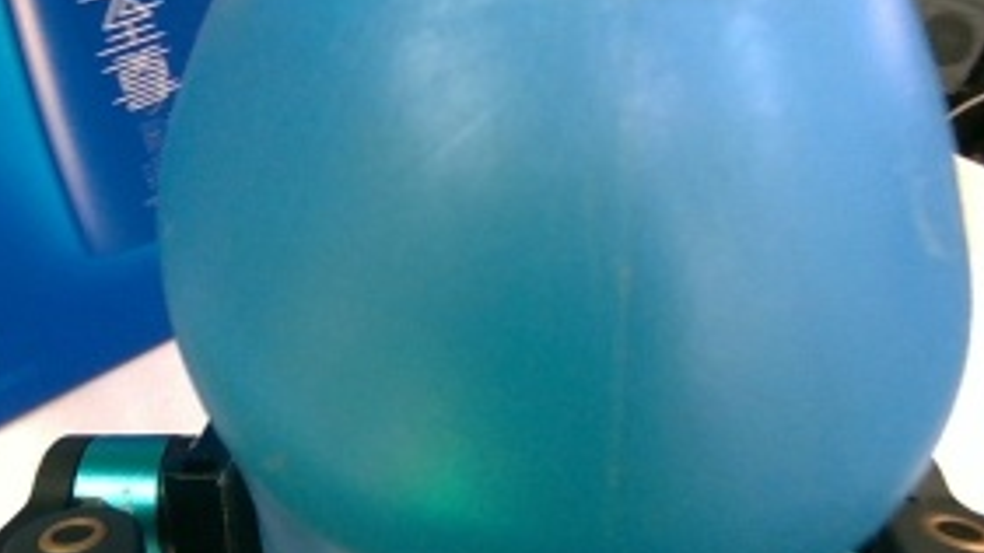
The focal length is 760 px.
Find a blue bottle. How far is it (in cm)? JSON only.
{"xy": [562, 246], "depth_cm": 4.9}
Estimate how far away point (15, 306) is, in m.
0.230
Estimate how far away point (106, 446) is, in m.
0.087
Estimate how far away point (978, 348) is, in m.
0.253
